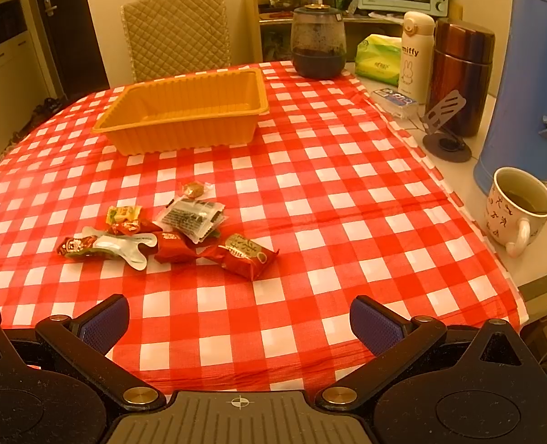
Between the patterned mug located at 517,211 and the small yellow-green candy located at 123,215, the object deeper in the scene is the small yellow-green candy.
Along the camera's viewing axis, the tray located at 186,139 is 490 millimetres out.
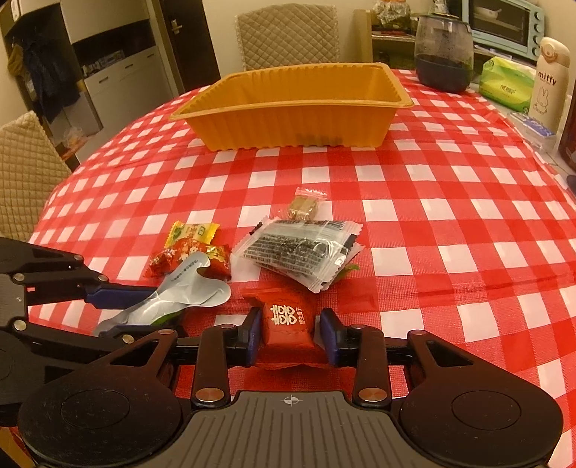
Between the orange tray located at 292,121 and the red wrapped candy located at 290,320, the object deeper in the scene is the orange tray.
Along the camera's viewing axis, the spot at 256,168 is 297 millimetres out.
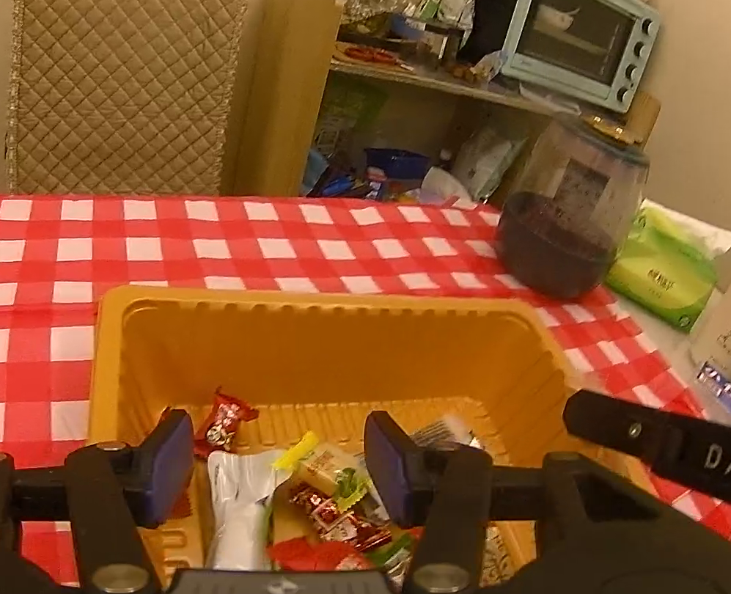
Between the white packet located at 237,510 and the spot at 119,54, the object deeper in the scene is the spot at 119,54.
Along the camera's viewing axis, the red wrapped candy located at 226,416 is 273 millimetres out.
